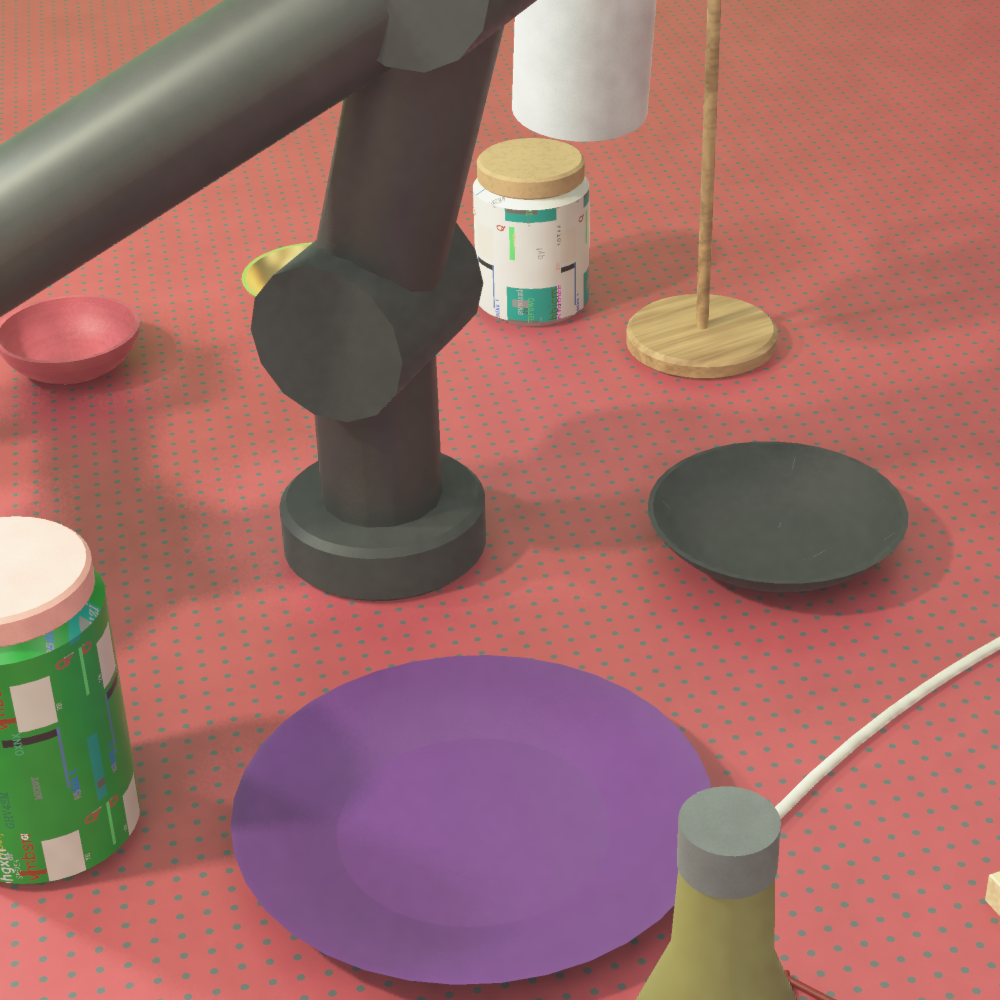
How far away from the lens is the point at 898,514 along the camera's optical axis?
42.15 inches

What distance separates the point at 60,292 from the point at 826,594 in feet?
2.042

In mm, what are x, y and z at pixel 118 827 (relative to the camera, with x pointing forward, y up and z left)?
(886, -150, 175)

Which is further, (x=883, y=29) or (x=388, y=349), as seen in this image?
(x=883, y=29)

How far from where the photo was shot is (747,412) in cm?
121.7

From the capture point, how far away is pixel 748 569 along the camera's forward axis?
106.7 cm

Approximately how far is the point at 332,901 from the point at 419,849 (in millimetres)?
54

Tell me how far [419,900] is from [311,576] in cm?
25.2

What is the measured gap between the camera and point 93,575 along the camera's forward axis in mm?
839

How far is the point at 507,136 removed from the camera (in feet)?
5.250

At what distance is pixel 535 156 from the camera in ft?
4.233

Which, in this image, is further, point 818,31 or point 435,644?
point 818,31

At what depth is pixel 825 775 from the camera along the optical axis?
927mm

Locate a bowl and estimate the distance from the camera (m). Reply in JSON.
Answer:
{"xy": [777, 515], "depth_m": 1.111}

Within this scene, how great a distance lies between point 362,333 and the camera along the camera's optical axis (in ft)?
3.177

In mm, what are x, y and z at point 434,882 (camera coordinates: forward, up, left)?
(869, -172, 29)

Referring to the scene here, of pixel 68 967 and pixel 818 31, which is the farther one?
pixel 818 31

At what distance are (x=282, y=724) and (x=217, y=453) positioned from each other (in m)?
0.293
